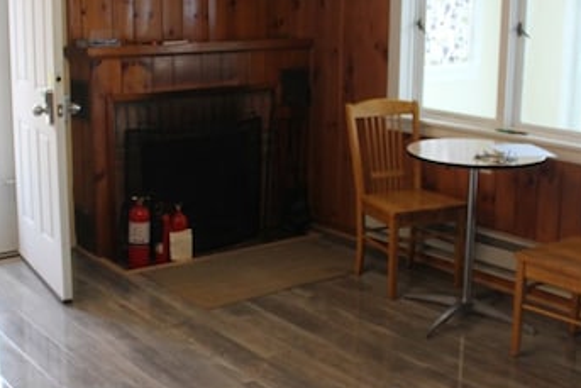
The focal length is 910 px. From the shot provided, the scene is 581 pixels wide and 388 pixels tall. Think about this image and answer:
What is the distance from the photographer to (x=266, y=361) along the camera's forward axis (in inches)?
149

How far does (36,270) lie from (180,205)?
0.89m

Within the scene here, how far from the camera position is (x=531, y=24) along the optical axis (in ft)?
15.0

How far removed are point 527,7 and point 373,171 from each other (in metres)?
1.15

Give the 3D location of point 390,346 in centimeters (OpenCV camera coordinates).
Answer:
(43, 66, 396)

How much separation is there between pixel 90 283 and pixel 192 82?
1296 mm

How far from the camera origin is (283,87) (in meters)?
5.53

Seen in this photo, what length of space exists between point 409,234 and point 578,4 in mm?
1503

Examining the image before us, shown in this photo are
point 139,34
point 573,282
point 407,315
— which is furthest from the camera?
point 139,34

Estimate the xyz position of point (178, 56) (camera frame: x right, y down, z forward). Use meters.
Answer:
(-0.63, -0.77, 5.08)

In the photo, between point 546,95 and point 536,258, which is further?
point 546,95

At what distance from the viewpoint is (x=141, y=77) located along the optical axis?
4.96 m

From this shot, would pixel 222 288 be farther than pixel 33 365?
Yes

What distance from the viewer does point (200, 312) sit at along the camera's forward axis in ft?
14.1

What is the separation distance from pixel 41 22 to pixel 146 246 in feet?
4.58

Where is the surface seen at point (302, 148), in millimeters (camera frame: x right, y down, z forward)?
(74, -288, 5722)

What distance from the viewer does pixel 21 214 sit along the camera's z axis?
4.87 meters

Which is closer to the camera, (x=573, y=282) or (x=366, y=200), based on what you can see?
(x=573, y=282)

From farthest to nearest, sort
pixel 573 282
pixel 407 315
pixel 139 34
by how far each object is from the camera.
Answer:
1. pixel 139 34
2. pixel 407 315
3. pixel 573 282

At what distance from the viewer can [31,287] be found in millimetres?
4591

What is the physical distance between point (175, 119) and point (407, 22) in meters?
1.41

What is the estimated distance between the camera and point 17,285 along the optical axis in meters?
4.61

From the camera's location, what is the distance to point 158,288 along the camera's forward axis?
4.63m
